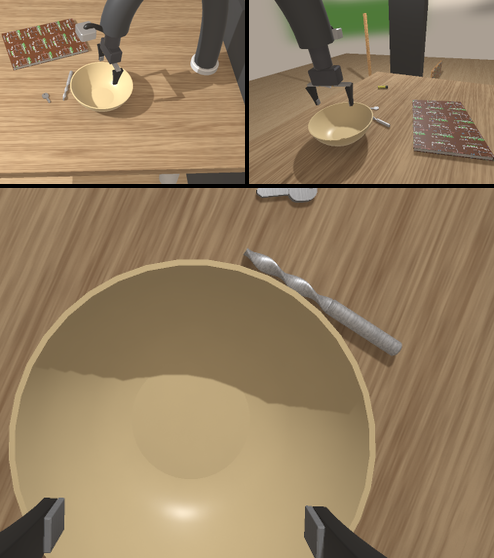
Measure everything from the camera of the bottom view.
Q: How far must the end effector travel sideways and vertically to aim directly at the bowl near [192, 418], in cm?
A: Correction is 0.3 cm right and 0.8 cm up.
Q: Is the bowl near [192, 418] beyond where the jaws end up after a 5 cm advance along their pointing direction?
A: Yes.
